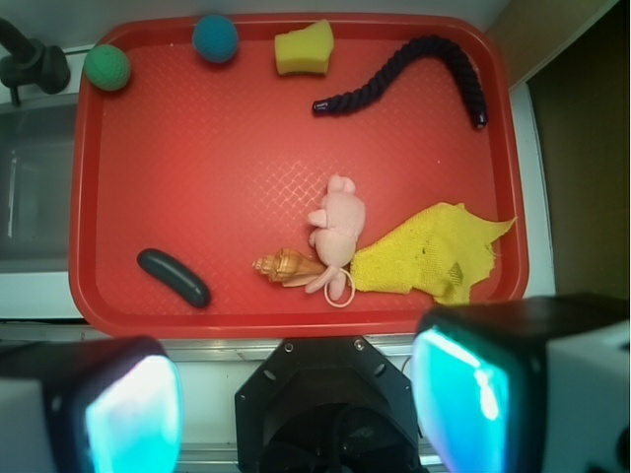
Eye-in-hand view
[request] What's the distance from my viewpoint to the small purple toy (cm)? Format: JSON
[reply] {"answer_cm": null}
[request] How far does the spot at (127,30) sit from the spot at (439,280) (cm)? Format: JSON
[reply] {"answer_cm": 37.2}
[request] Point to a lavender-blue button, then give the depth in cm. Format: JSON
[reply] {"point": null, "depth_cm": null}
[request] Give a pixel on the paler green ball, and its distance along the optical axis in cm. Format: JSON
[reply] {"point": [106, 67], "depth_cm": 27.8}
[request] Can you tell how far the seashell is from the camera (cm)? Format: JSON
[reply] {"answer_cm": 26.6}
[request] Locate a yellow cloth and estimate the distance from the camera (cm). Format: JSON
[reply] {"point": [429, 251], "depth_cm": 28.2}
